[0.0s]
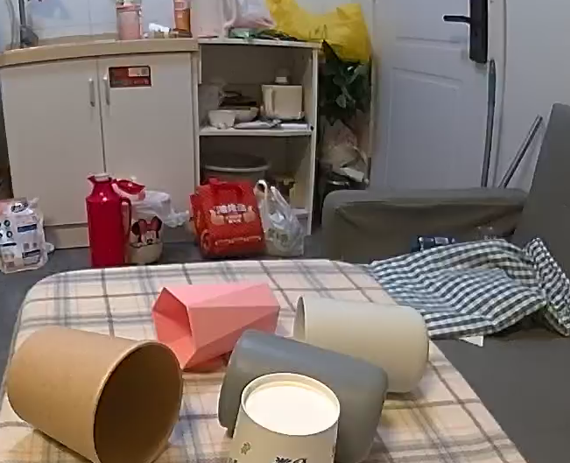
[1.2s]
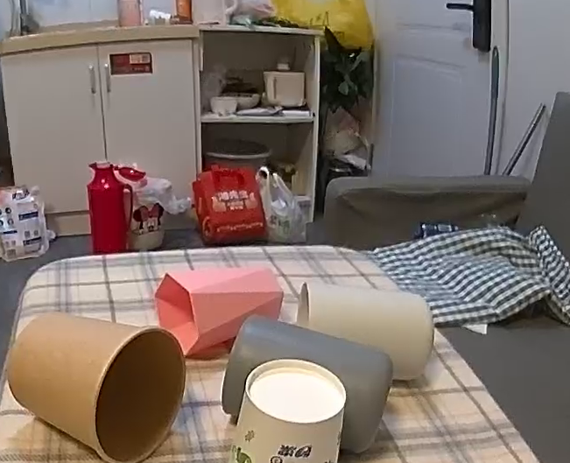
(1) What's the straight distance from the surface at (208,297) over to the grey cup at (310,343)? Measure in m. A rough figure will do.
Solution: About 0.1 metres
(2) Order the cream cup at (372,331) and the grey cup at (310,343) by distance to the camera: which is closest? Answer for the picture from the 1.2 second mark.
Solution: The grey cup
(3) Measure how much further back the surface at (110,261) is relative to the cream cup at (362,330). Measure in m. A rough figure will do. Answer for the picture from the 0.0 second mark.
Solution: About 1.3 metres
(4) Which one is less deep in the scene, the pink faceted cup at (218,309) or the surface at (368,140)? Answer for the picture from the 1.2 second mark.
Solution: The pink faceted cup at (218,309)
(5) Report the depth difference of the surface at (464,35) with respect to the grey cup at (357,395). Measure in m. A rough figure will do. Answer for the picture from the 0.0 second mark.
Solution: About 1.4 metres
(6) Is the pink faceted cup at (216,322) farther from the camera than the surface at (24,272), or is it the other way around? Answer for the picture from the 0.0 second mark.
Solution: The surface at (24,272)
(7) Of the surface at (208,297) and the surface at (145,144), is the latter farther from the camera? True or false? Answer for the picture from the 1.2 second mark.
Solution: True
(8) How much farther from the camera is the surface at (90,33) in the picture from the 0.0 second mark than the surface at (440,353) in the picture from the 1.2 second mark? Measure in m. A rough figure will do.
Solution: 1.7 metres
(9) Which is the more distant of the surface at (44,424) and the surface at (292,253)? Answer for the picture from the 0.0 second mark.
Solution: The surface at (292,253)
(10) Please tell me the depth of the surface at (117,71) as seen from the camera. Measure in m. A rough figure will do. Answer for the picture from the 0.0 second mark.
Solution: About 1.9 metres
